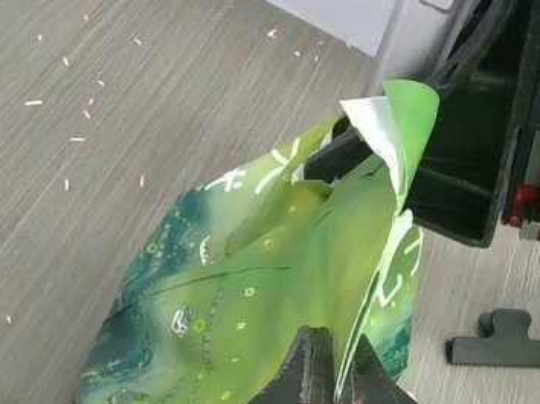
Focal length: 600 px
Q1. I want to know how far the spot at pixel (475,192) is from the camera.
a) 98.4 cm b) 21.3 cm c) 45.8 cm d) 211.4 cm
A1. b) 21.3 cm

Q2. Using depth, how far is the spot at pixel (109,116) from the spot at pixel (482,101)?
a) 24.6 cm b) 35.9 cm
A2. b) 35.9 cm

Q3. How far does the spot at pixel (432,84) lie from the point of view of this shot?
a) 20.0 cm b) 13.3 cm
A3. a) 20.0 cm

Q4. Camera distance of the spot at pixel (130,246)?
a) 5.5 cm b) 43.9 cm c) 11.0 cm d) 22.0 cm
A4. b) 43.9 cm

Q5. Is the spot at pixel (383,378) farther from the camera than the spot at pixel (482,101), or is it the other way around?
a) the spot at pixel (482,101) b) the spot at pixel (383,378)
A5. a) the spot at pixel (482,101)

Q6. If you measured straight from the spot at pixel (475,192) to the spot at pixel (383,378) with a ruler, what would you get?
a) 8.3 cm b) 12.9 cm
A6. b) 12.9 cm

